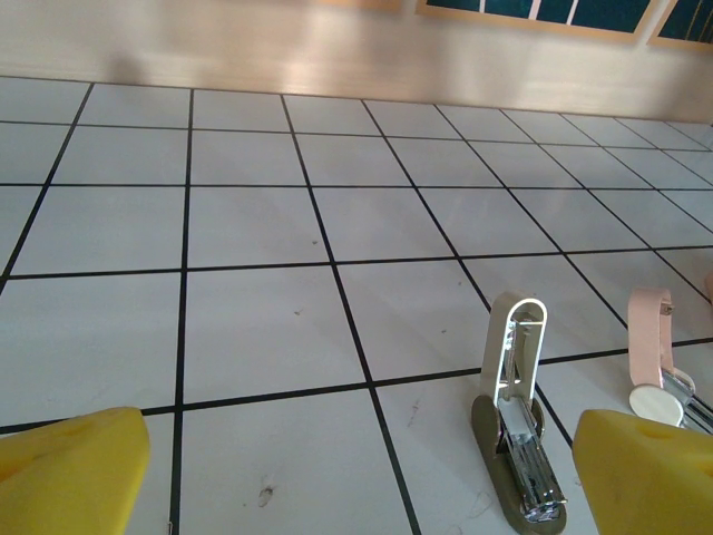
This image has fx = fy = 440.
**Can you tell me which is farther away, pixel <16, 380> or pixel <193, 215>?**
pixel <193, 215>

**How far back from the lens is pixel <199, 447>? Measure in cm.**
20.3

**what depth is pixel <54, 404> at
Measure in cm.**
20.7

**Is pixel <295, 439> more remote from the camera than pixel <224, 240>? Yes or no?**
no

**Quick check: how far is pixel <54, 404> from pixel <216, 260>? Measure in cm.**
12.4

